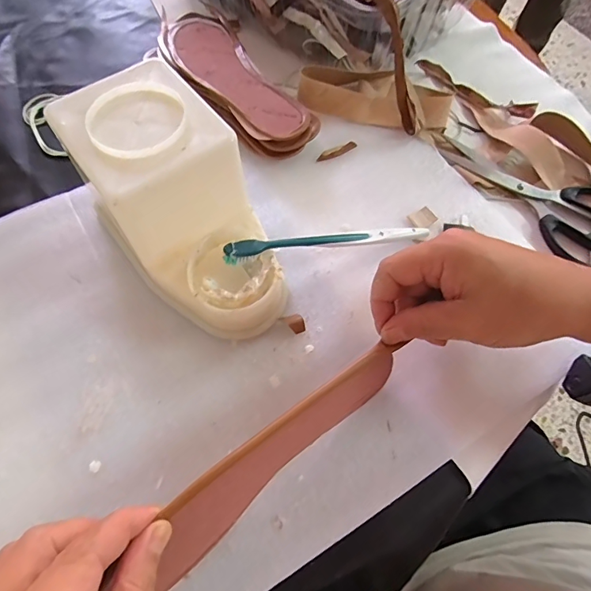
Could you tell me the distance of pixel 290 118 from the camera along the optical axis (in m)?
0.403

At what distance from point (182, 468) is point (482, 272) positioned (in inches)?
9.37

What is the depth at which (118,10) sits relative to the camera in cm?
54.8

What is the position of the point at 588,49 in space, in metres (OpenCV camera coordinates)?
(1.094, -0.918, 1.550)

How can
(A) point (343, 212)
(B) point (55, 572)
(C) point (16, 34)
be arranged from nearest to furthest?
1. (B) point (55, 572)
2. (A) point (343, 212)
3. (C) point (16, 34)

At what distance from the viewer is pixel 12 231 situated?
1.231 ft

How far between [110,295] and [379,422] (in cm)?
24.0

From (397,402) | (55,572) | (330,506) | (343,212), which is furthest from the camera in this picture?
(343,212)

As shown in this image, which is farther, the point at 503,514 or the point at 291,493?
the point at 503,514

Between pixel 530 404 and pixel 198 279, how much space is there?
0.278 m

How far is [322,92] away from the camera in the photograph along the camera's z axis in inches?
17.24

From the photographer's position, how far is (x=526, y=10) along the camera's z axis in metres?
1.373

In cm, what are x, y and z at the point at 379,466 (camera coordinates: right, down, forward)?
(5.9, 12.0, 29.3)

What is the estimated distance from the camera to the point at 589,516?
440 mm

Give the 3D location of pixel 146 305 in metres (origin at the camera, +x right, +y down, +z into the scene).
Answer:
(-0.124, 0.008, 0.344)

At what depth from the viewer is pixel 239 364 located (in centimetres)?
32.4

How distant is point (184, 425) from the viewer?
12.04 inches

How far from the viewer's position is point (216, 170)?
0.291 meters

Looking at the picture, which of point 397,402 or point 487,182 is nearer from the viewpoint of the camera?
point 397,402

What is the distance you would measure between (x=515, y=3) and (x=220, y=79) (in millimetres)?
1756

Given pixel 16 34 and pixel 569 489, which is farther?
pixel 16 34

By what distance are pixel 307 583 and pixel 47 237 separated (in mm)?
347

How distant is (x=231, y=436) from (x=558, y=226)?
1.164 feet
